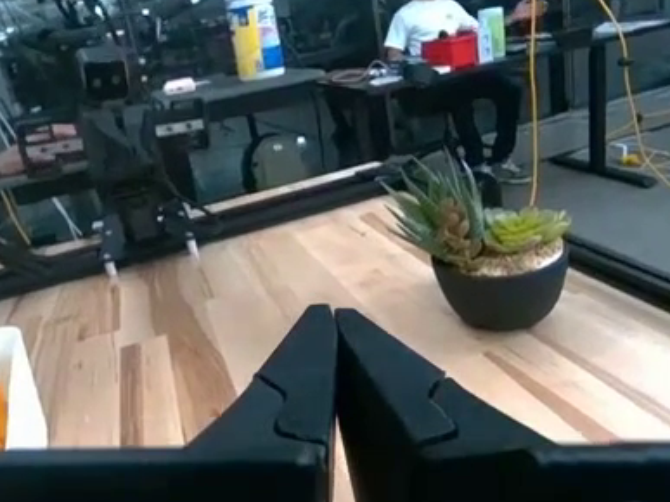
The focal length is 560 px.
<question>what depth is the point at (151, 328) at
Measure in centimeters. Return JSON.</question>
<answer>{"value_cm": 54.4}</answer>
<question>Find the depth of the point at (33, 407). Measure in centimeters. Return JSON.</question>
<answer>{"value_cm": 38.0}</answer>
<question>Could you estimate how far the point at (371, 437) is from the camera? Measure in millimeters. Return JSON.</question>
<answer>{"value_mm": 77}</answer>
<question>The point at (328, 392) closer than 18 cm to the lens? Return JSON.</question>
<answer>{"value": true}</answer>
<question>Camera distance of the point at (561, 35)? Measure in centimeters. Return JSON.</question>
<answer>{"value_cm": 279.4}</answer>
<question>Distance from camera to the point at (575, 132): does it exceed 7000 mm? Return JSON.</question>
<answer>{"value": false}</answer>
